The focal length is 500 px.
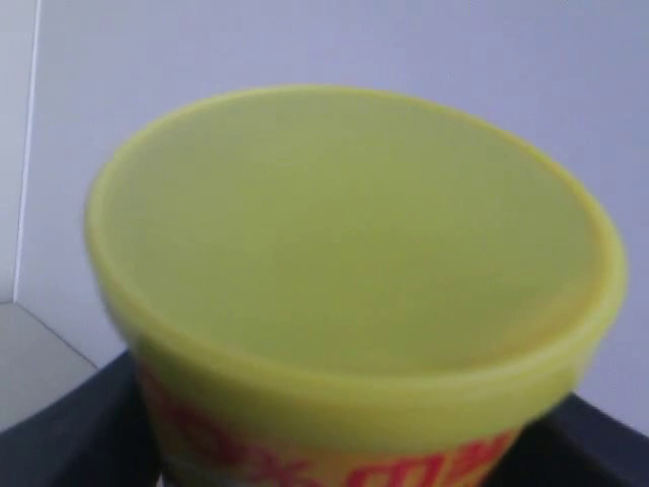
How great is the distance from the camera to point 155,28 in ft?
1.56

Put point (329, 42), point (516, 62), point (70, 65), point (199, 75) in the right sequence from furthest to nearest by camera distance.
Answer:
point (70, 65), point (199, 75), point (329, 42), point (516, 62)

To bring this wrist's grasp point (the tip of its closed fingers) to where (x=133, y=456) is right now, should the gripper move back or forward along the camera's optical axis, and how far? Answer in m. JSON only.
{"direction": "back", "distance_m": 0.051}

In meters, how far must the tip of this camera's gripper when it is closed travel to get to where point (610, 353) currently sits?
0.24

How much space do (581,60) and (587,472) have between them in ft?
0.93

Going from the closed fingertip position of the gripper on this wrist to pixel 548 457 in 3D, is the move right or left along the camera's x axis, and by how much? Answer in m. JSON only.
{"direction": "right", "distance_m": 0.030}

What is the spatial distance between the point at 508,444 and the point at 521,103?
277mm

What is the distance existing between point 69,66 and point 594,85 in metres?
0.51

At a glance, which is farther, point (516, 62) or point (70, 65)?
point (70, 65)

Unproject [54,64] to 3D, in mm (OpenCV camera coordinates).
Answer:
(-299, -175, 564)

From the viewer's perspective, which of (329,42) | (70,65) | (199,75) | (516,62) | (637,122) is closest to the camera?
(637,122)

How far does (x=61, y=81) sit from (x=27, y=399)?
1.099ft

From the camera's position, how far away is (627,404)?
0.28 m

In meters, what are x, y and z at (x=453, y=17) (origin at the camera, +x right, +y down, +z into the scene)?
(0.086, -0.133, 0.330)

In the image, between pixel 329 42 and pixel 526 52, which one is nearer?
pixel 526 52

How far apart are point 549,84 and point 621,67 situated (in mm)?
37

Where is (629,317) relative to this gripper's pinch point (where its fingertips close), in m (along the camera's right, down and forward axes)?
(0.173, 0.022, 0.163)

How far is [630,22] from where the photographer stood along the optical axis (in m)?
0.28

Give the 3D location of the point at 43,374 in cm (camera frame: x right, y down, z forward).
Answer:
(-29.1, 16.1, 52.7)

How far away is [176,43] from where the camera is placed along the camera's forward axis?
46.2 cm

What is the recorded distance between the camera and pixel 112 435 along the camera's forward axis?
0.07 m

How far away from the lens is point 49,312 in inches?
24.72

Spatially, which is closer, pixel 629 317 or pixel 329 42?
pixel 629 317

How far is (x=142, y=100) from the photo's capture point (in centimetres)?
49.4

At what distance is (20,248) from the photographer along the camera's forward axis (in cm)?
64.8

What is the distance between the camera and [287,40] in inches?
15.64

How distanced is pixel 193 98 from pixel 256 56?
80 millimetres
